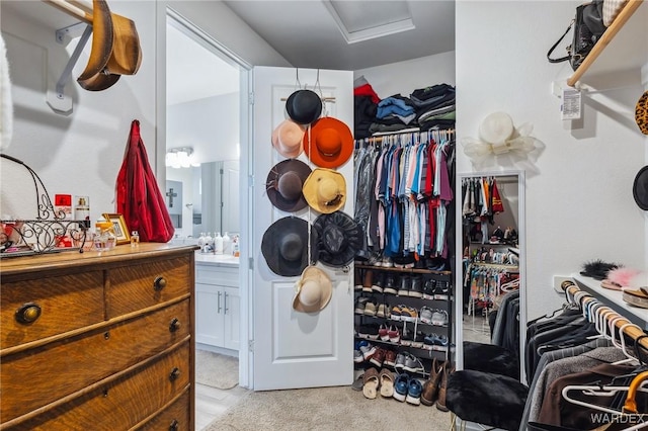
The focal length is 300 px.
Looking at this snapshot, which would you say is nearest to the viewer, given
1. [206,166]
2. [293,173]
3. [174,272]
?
[174,272]

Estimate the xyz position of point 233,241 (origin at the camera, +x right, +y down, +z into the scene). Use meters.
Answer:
(-1.05, 0.30, 3.49)

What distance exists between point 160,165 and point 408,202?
1.71 m

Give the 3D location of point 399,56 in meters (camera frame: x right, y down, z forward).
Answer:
(0.71, -1.50, 2.82)

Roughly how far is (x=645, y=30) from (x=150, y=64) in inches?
84.3

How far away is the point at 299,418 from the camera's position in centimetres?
195

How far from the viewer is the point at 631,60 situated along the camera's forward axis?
4.40 feet

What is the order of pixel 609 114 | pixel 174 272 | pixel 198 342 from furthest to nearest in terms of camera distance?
1. pixel 198 342
2. pixel 609 114
3. pixel 174 272

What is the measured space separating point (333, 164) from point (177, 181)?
232 centimetres

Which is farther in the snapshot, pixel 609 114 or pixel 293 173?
pixel 293 173

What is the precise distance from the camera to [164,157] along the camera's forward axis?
65.9 inches

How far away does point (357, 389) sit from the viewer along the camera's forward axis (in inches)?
90.0

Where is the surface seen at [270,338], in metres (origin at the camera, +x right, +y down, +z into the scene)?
(-0.40, 0.93, 2.28)

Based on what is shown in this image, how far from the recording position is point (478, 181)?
1.80 metres

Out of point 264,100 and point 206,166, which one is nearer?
point 264,100

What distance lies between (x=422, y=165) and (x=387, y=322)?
1.43 m

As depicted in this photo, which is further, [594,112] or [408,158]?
[408,158]

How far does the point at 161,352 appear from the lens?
1.03 meters

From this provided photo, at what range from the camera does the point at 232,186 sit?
3.57 metres

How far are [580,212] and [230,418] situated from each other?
2.41m

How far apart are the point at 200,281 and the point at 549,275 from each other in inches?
110

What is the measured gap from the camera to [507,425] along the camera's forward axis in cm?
124

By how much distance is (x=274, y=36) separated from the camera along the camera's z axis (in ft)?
8.18
